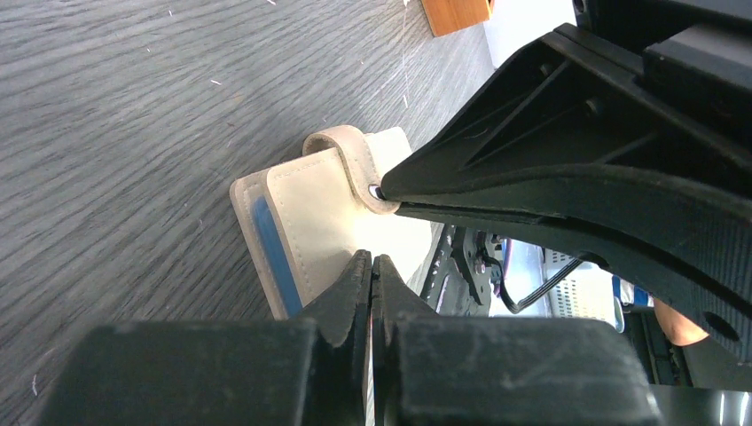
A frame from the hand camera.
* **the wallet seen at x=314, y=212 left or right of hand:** Left.
